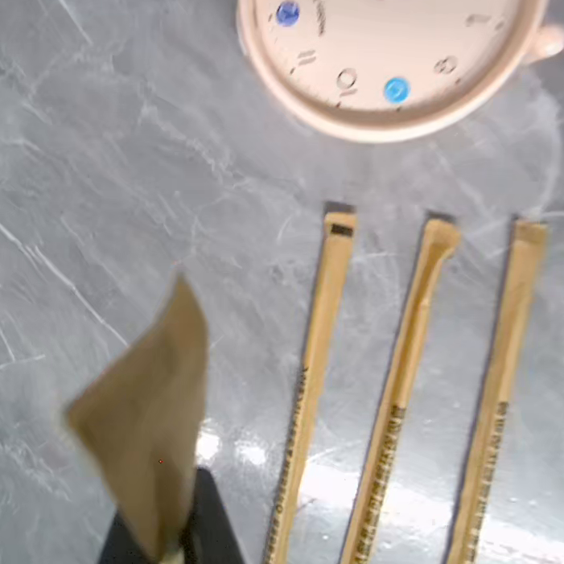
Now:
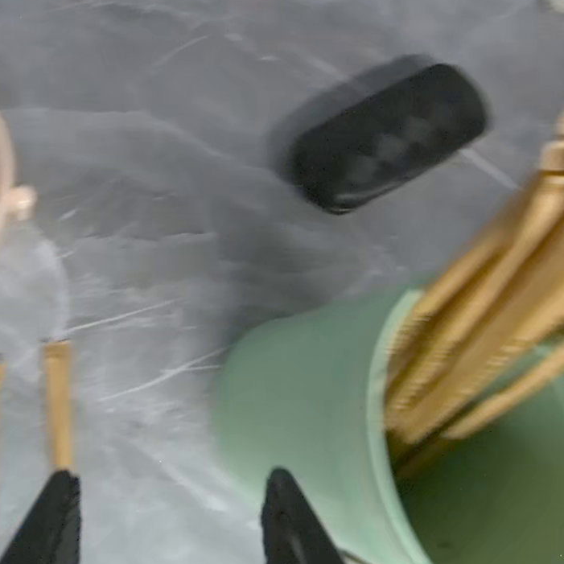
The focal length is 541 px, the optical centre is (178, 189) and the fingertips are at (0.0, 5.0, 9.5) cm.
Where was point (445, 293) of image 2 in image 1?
out of view
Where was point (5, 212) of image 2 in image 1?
[523, 57]
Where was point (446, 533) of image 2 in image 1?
out of view
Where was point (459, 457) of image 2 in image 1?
out of view
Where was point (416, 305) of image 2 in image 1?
out of view
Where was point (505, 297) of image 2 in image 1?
out of view
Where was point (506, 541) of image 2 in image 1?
out of view
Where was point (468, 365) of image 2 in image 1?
out of view
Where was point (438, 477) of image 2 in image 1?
out of view
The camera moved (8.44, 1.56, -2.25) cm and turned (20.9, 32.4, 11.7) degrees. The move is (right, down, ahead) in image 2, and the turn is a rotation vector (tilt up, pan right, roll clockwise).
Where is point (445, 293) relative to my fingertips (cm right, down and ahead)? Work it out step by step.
Same point in image 1: out of view, so can't triangulate
Estimated depth ≈ 18.0 cm
Right of the camera ≈ 8.9 cm
Down from the camera ≈ 3.2 cm
Offset = (right, down, depth) - fingertips = (8.9, 3.2, 18.0) - (0.0, 5.0, 9.5) = (8.9, -1.8, 8.5) cm
Is that point where the fingertips would close? no
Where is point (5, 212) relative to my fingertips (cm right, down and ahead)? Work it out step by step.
Same point in image 1: (523, 57)
Lens distortion: small
With the camera's turn undone = (523, 57) rotated by (-20.9, -32.4, -11.7) degrees = (166, 239)
Shift in x = 166 - 5 = 161 px
Pixels from centre = 166 - 178 = -12 px
Depth = (focal length * move right - pixels from centre * move ahead) / shift = (541 * 8.44 - (-12) * (-2.25)) / 161 = (4566.04 - 27) / 161 = 4539.04 / 161 = 28.2 cm
Right of the camera = (x - centre x) * depth / focal length = (5 - 178) * 28.2 / 541 = -9.0 cm
Down from the camera = (y - centre y) * depth / focal length = (212 - 189) * 28.2 / 541 = 1.2 cm
Offset = (right, down, depth) - fingertips = (-9.0, 1.2, 28.2) - (0.0, 5.0, 9.5) = (-9.0, -3.8, 18.7) cm
Is that point where the fingertips would close? no
